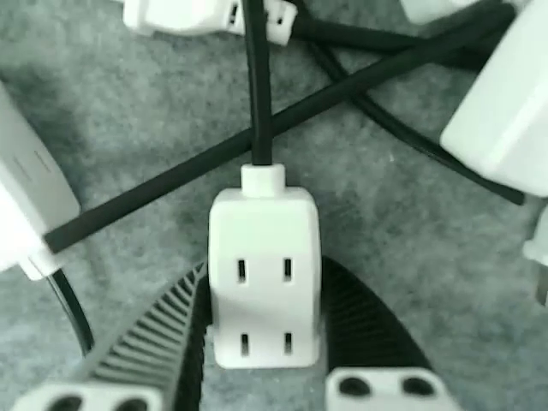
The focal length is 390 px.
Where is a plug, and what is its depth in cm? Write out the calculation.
Location: (265, 253)
Edge pixels: (265, 167), (265, 367)
Apparent size = 367 − 167 = 200 px
True size ≈ 5.4 cm
Distance = focal length × true size ÷ apparent size = 390 × 5.4 ÷ 200 = 10.5 cm
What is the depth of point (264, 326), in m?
0.102
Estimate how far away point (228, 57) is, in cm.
10.4
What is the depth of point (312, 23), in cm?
9.7
